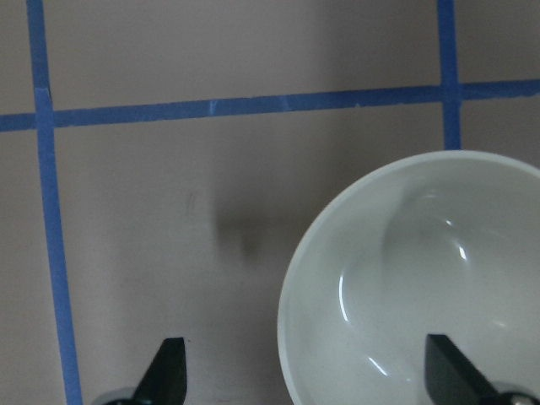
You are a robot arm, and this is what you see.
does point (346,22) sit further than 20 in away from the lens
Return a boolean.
False
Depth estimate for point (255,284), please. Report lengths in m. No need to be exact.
0.24 m.
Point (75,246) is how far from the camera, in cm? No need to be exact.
24 cm.
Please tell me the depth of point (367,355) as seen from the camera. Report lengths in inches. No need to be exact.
9 in.
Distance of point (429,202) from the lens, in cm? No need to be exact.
22 cm.
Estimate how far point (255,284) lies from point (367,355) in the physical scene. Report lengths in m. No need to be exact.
0.08 m.
